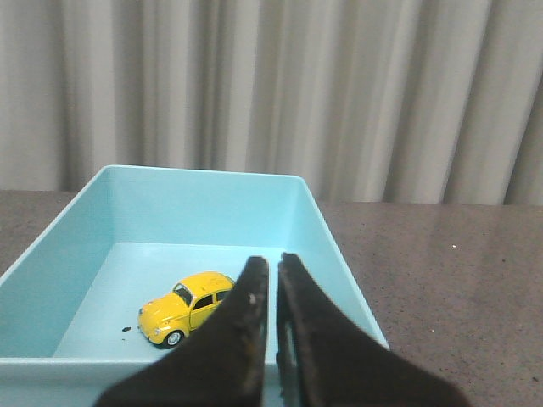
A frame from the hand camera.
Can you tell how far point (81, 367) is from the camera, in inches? approx. 8.5 inches
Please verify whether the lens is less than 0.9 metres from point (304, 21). yes
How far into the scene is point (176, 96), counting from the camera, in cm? approx. 66.3 centimetres
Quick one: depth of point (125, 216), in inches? approx. 20.0 inches
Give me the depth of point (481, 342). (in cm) approx. 42.4 centimetres
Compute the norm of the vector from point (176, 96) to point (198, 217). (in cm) approx. 24.2 centimetres
